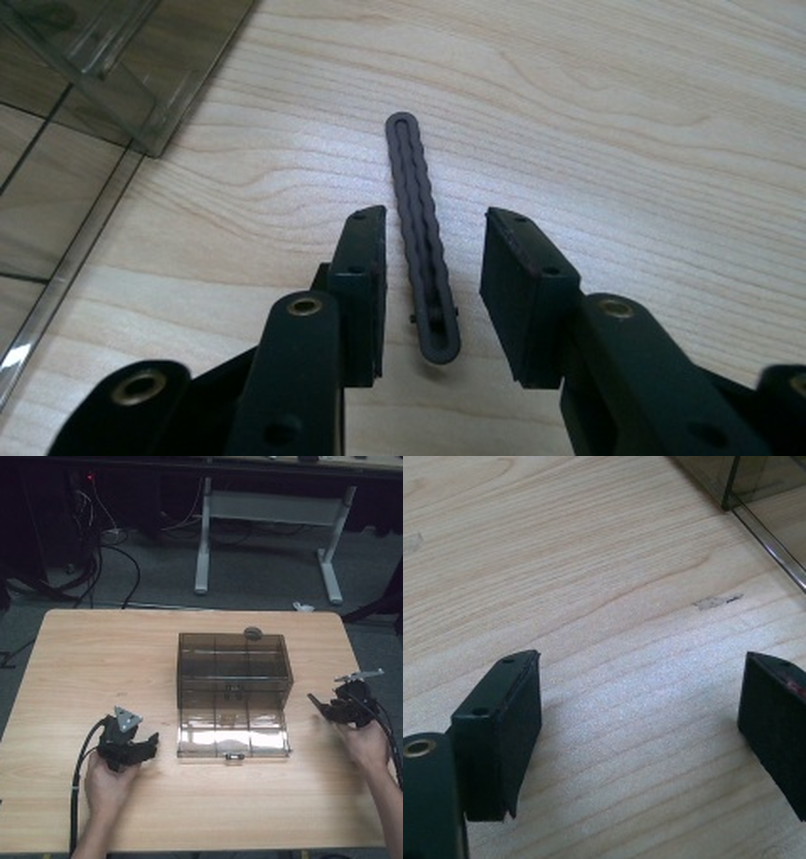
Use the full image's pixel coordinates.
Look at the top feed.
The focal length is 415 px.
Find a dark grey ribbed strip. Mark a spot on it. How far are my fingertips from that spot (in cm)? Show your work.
Where the fingertips would meet: pixel (434, 252), depth ≈ 11.2 cm
Dark grey ribbed strip: pixel (418, 219), depth ≈ 12.3 cm
Ahead = object depth − fingertip depth = 12.3 − 11.2 = 1.1 cm
Right of the fingertips ≈ -0.4 cm
Down from the fingertips ≈ -0.9 cm
Total distance = √(ahead² + right² + down²) = √(1.1² + (-0.4)² + (-0.9)²) = 1.5 cm
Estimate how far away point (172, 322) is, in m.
0.120
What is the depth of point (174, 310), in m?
0.121
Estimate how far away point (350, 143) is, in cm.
13.8
